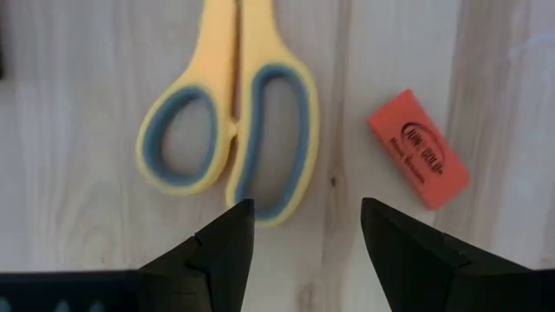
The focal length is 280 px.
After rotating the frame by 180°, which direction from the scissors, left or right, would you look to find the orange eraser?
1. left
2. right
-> 1. left
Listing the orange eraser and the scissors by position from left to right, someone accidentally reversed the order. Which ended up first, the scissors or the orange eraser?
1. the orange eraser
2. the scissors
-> 1. the orange eraser
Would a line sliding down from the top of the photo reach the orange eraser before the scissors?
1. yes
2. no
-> 2. no
